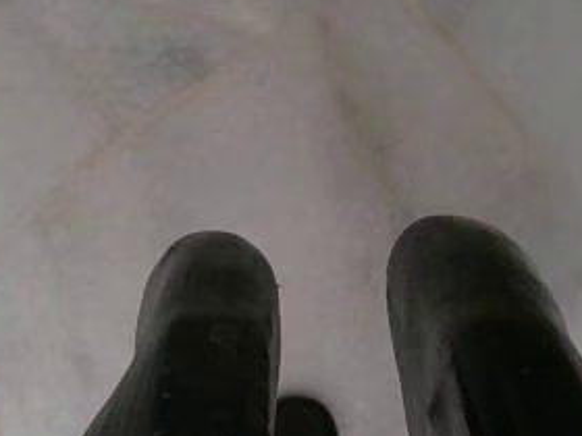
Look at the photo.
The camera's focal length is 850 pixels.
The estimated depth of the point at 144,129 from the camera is 64.8 centimetres.
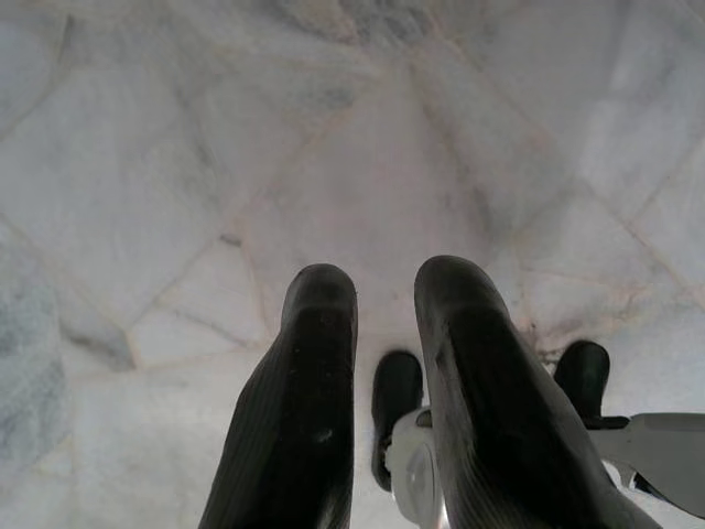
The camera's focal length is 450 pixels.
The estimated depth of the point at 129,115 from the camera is 63.2 centimetres.
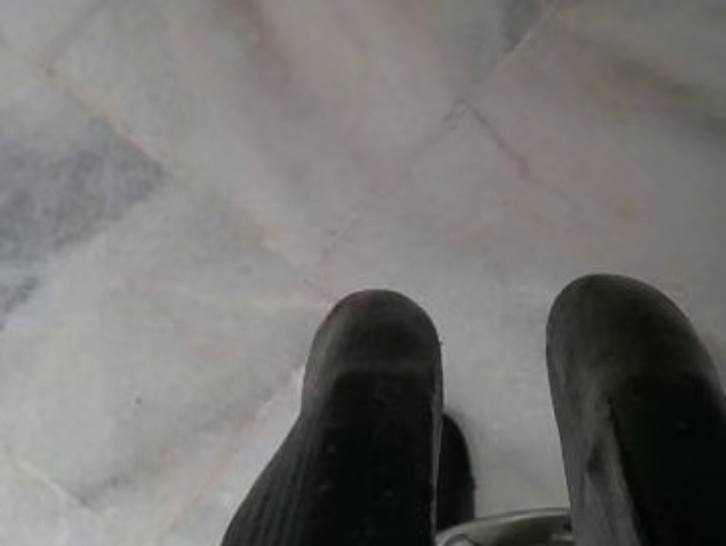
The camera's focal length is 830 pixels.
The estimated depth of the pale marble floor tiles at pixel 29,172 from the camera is 67.0 centimetres.
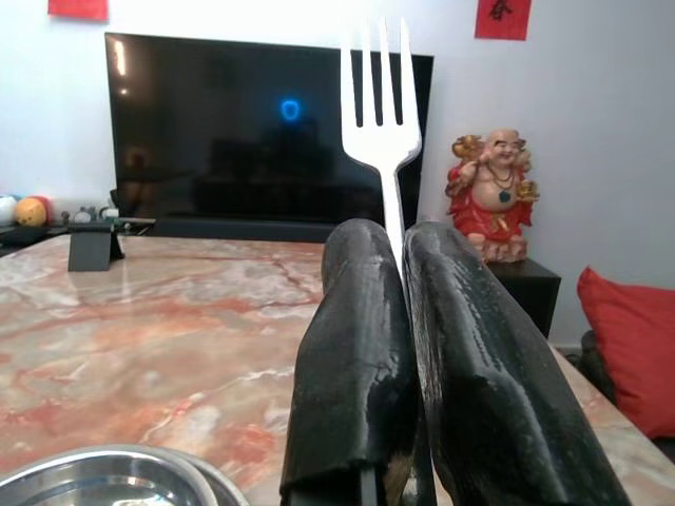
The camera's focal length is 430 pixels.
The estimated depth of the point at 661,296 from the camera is 88.0 centimetres.
